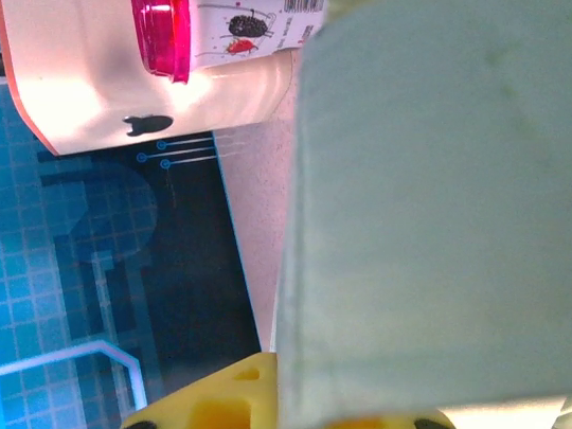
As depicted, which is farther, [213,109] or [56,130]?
[213,109]

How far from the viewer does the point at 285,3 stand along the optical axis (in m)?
0.242

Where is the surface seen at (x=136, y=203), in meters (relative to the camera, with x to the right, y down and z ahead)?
(-0.268, -0.019, 0.736)

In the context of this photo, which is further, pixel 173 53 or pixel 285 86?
pixel 285 86

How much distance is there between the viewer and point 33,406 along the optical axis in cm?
62.9

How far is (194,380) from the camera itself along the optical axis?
70.2 centimetres

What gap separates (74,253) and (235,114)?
46.7 centimetres

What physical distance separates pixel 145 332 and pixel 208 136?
0.377 meters

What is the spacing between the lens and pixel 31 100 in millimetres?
276

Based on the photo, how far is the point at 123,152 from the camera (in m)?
0.748

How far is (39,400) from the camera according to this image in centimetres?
63.3

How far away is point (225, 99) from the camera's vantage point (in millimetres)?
343

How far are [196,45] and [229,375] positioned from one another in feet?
0.676

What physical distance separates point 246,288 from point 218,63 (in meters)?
0.541

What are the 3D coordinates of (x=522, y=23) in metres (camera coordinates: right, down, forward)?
(0.074, -0.060, 0.131)

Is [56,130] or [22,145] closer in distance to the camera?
[56,130]

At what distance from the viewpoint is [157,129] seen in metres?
0.365
